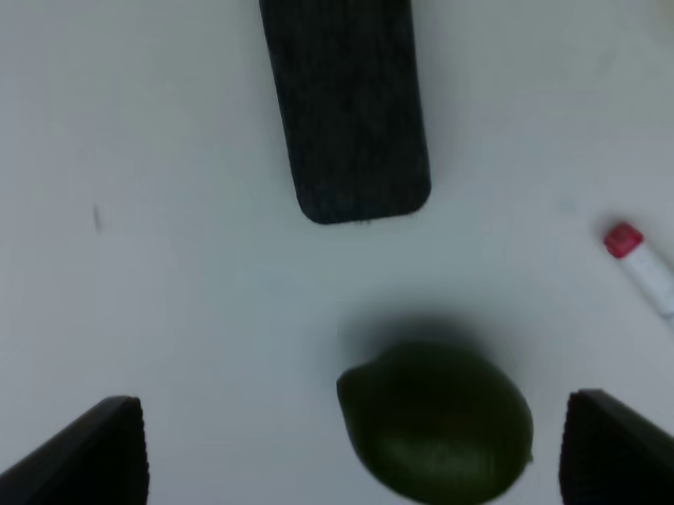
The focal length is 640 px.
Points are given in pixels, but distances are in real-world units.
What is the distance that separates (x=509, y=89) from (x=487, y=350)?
0.377 feet

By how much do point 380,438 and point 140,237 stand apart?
0.428 feet

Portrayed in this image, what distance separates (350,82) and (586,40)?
9.0 cm

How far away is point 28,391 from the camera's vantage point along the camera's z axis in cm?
30.5

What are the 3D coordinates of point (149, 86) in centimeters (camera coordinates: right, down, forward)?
(-7.5, -6.6, 25.0)

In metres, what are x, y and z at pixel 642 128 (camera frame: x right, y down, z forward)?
(0.117, -0.050, 0.251)

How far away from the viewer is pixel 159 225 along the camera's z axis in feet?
0.890

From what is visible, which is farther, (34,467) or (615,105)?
(615,105)

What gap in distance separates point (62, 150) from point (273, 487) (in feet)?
0.617

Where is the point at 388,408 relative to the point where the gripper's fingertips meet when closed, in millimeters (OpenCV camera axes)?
(14, 28, 119)

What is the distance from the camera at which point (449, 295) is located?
11.03 inches

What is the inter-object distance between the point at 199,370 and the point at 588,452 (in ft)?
0.713

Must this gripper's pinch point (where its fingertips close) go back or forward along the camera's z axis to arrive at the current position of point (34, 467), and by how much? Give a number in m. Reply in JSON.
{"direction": "back", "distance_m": 0.031}

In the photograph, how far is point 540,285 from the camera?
27.7 centimetres

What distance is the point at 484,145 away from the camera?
25.5 cm

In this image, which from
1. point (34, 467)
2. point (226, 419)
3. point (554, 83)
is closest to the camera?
point (34, 467)

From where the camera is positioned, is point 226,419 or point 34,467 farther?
point 226,419

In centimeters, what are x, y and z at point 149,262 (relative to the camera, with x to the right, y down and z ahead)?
(-8.4, 0.3, 27.8)

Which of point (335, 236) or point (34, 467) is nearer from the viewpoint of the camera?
point (34, 467)

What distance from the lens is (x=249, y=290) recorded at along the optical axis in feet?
0.924

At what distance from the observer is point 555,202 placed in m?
0.263

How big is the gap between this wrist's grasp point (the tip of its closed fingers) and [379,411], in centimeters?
12.4

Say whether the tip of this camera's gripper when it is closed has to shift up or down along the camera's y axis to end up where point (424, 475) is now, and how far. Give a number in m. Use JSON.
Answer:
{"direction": "down", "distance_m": 0.050}

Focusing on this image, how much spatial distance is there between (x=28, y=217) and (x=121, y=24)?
9.1 centimetres

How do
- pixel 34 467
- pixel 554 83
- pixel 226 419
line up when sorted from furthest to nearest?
pixel 226 419 > pixel 554 83 > pixel 34 467

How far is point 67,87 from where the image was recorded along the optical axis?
0.823ft

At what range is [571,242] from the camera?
26.9 centimetres
